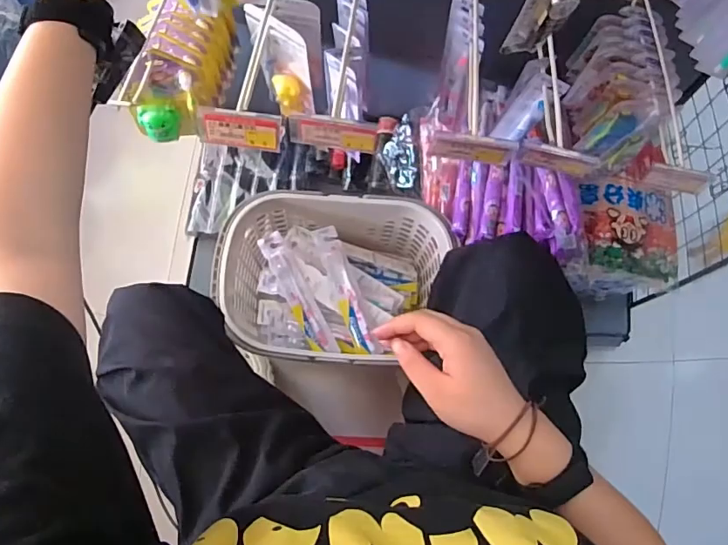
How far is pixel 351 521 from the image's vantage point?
28.0 cm

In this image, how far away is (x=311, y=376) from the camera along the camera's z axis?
3.548 ft

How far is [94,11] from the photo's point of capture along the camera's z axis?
0.304 metres

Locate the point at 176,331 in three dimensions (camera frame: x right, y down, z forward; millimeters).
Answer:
(-205, 69, 568)

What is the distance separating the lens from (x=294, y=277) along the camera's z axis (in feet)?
2.950

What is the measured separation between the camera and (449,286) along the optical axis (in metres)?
0.669

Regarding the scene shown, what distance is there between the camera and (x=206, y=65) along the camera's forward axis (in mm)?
572

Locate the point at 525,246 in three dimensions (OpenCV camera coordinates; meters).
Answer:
(0.191, -0.027, 0.617)

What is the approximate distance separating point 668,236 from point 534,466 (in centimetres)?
64.1

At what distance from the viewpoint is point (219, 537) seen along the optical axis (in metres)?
0.256

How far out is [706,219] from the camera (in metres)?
0.804

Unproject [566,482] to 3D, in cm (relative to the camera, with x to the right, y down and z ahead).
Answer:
(15.2, 16.1, 36.2)

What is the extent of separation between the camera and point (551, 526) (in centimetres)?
27.3
